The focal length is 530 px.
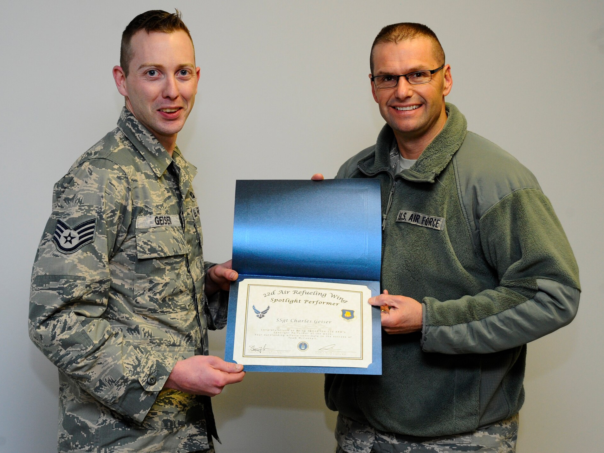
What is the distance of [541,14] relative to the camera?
91.2 inches

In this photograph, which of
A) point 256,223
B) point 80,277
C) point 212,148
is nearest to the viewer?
point 80,277

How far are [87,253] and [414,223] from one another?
2.88 ft

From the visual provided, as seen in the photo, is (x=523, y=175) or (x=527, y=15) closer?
(x=523, y=175)

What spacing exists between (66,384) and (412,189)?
3.68 ft

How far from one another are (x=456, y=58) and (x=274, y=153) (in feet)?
2.94

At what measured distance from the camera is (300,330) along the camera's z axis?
1.43m

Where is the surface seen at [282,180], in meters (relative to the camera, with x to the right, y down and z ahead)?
(-0.06, -0.13, 1.55)

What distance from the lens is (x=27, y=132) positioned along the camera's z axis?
214 cm

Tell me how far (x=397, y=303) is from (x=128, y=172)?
31.6 inches

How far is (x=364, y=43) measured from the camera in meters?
2.30

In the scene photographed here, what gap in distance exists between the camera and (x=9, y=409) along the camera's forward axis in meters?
2.16

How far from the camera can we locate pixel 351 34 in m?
2.30

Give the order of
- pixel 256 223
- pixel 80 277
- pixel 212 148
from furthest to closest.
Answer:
pixel 212 148 > pixel 256 223 > pixel 80 277

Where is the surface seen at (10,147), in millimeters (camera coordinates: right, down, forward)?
(-1152, -311, 2118)

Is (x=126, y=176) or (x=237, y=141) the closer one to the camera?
(x=126, y=176)

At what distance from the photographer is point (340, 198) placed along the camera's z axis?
5.10ft

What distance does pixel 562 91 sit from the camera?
7.68 ft

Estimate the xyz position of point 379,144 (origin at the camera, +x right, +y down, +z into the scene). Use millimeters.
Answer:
(248, -263, 1702)

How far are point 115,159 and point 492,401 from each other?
1.24 m

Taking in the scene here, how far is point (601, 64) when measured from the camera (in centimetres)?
235

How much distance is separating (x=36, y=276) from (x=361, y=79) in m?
1.55
